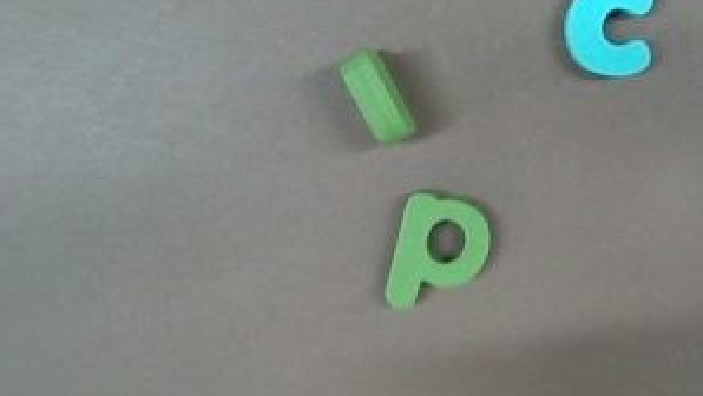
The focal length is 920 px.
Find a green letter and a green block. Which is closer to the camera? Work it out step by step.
Green letter: pixel (421, 267), depth ≈ 25.3 cm
Green block: pixel (369, 78), depth ≈ 22.8 cm
Compare the depths: 22.8 < 25.3
Closer to the camera: green block
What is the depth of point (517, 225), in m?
0.26
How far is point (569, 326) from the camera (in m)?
0.26
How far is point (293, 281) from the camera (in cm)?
26.0
